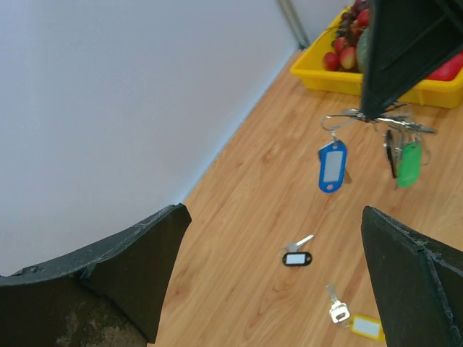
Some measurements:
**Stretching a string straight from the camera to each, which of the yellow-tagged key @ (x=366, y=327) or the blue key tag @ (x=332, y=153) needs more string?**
the yellow-tagged key

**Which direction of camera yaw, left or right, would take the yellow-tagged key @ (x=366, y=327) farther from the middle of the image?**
left

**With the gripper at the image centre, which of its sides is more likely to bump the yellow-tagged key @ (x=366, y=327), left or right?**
right

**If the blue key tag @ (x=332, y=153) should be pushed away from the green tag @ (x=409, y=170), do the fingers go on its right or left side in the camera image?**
right

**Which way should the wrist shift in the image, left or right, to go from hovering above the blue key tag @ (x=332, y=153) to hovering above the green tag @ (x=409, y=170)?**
right

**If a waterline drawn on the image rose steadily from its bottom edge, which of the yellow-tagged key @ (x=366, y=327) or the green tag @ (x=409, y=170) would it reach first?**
the yellow-tagged key

